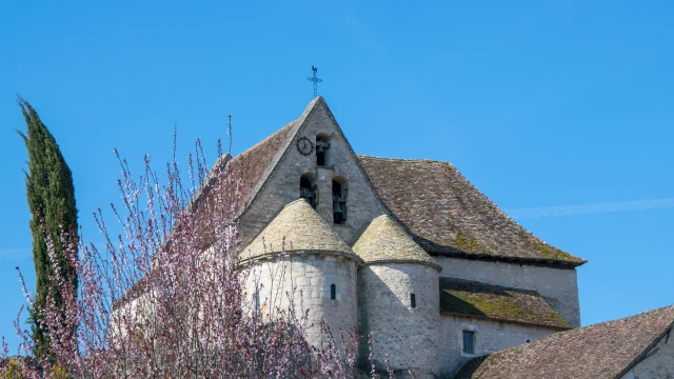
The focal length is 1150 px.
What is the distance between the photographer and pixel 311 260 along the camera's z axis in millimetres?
32656

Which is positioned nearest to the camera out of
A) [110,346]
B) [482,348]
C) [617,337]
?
[110,346]

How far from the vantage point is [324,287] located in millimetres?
32594

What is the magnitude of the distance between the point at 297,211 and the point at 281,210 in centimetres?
113

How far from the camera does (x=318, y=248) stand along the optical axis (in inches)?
1283

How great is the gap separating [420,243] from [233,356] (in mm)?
18475

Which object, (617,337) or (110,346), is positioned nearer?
(110,346)

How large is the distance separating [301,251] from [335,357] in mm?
9985

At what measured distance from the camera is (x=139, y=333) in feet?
71.2

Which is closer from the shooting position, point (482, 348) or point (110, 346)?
point (110, 346)

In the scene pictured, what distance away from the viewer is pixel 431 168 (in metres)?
44.0

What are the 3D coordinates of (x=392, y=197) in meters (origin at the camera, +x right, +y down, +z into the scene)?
(1.98, 0.28, 41.00)

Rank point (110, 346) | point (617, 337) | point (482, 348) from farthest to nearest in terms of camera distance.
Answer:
point (482, 348) → point (617, 337) → point (110, 346)

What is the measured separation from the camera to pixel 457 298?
37.4 meters

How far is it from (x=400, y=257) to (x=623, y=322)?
267 inches

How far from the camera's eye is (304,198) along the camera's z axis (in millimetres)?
36344

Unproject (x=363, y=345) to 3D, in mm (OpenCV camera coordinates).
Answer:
(793, 4616, 33875)

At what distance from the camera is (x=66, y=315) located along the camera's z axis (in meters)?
22.9

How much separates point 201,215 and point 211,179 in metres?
1.07

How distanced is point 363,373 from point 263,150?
9585 millimetres

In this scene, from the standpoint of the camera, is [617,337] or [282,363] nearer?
[282,363]

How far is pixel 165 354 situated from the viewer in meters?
20.9

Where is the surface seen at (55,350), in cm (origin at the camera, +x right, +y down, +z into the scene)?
(-557, 318, 2269)
